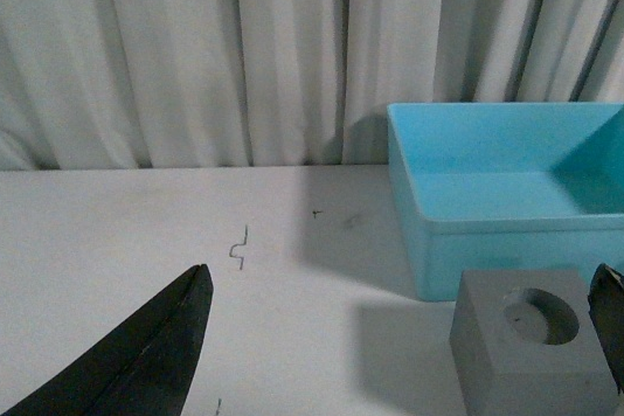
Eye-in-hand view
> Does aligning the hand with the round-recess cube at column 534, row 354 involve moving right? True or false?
true
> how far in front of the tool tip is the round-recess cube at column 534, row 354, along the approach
11.3 cm
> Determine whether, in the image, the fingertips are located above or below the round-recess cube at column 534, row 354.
above
